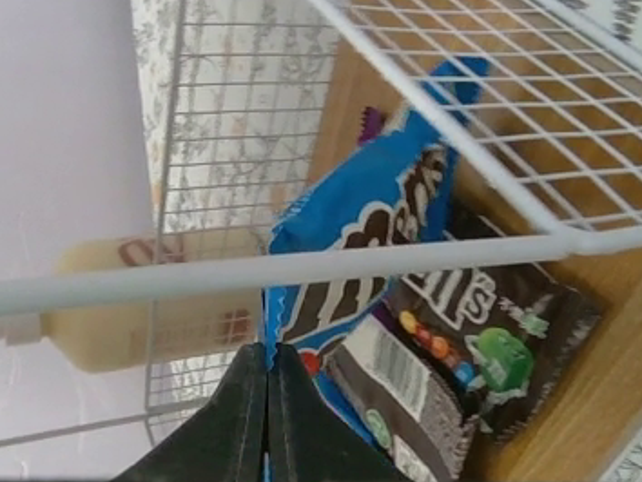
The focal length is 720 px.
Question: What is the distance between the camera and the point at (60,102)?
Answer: About 25.3 inches from the camera.

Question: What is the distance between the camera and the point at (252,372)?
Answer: About 4.8 inches from the camera.

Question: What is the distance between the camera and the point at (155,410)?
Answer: About 16.5 inches from the camera.

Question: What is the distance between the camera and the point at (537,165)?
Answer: About 8.3 inches from the camera.

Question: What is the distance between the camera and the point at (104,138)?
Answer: About 26.0 inches from the camera.

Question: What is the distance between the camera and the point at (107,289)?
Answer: About 3.4 inches from the camera.

